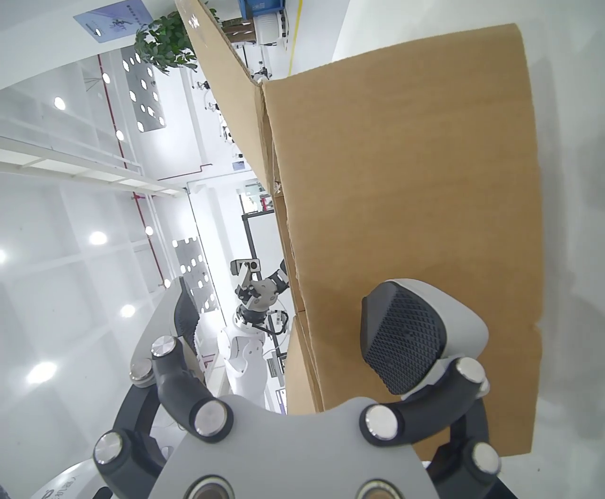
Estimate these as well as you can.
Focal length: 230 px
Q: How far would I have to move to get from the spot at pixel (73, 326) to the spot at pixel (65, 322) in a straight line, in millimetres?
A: Approx. 146 millimetres
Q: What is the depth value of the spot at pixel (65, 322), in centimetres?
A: Approx. 346.8 centimetres
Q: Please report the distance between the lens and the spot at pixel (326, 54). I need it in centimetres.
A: Approx. 191.4 centimetres
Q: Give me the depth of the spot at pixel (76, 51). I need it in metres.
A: Approx. 2.450 metres
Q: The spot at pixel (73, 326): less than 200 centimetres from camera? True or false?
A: False
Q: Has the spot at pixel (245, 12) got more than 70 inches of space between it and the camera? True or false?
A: True
